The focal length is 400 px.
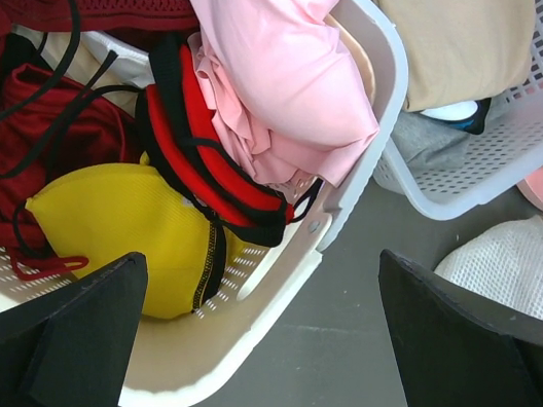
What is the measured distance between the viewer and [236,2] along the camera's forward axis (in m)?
0.216

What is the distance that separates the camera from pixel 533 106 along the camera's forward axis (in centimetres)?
45.8

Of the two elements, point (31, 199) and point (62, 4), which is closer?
point (62, 4)

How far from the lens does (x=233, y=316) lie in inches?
9.39

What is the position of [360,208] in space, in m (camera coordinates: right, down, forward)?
(0.097, 0.005, 0.445)

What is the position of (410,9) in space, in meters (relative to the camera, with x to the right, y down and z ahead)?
(0.119, -0.166, 0.347)

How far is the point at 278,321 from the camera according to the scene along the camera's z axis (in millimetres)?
410

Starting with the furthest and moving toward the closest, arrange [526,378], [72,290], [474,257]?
[474,257] → [72,290] → [526,378]

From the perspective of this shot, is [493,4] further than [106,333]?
Yes

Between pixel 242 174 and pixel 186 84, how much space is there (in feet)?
0.221

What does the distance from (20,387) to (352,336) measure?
1.300 ft

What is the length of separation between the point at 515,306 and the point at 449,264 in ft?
0.291

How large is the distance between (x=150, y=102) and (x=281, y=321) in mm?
257

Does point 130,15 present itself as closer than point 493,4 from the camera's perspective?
Yes

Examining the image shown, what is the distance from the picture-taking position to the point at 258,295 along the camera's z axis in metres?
0.230

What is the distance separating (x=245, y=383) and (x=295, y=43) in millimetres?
322

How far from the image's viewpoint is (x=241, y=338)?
204mm

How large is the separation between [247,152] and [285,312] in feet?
0.635

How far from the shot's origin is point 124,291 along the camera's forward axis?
4.93 inches

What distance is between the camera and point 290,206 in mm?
284

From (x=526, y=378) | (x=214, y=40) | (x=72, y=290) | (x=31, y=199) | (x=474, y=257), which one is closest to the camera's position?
(x=526, y=378)

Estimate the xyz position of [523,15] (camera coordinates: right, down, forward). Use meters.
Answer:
(0.250, -0.186, 0.404)

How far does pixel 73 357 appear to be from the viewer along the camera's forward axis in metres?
0.091
